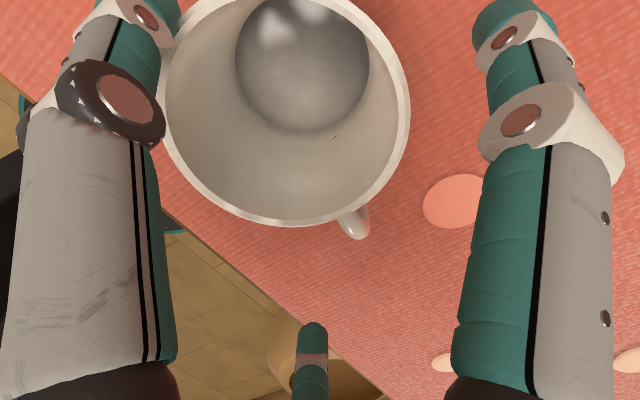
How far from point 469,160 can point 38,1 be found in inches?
10.85

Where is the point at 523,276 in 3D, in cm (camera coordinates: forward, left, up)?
(4.4, -2.8, -1.0)

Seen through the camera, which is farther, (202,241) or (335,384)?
(335,384)

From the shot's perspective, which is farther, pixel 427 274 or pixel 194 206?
pixel 427 274

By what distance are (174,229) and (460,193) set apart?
0.899 metres

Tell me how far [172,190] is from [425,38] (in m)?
0.202

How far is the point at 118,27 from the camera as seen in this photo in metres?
0.070

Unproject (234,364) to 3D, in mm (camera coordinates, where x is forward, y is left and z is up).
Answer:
(1877, 495, -952)

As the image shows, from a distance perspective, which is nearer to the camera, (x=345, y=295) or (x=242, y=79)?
(x=242, y=79)

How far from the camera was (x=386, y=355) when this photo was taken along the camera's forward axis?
36.8 centimetres

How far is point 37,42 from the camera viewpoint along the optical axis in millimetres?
191

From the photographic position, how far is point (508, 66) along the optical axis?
0.236ft

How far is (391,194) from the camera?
24.3 cm

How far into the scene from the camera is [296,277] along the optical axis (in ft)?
0.980

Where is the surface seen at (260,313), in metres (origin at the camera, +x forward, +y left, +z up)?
(1.595, 0.293, -0.558)

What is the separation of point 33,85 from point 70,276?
9.37 inches

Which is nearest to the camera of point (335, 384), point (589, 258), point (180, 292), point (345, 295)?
point (589, 258)

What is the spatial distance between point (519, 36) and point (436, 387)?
438 millimetres

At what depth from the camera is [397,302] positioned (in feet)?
1.031

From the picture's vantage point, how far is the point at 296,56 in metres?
0.185

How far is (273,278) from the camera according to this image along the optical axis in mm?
301

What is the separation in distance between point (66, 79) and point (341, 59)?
155 mm

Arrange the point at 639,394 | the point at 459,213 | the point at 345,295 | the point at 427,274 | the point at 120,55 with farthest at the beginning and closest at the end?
the point at 639,394 → the point at 345,295 → the point at 427,274 → the point at 459,213 → the point at 120,55
